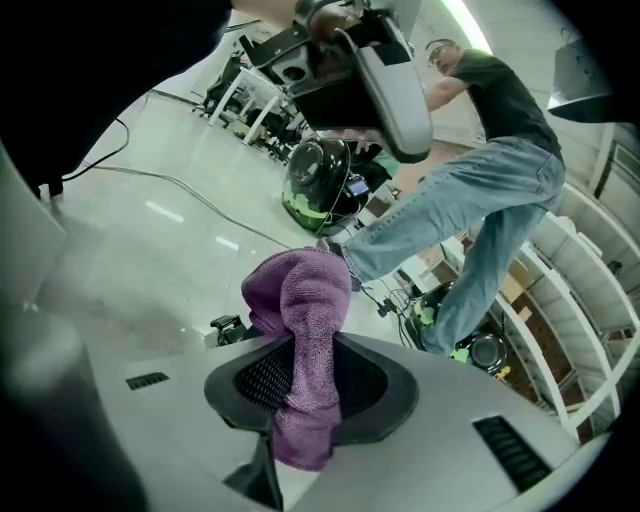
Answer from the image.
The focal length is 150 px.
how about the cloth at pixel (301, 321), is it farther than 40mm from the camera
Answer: Yep.
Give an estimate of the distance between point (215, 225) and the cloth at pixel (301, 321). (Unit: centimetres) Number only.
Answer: 34.5
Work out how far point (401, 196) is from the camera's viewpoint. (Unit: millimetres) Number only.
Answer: 2422
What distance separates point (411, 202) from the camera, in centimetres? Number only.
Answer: 39.5
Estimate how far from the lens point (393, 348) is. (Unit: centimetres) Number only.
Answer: 6.8
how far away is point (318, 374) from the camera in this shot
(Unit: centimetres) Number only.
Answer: 8.3
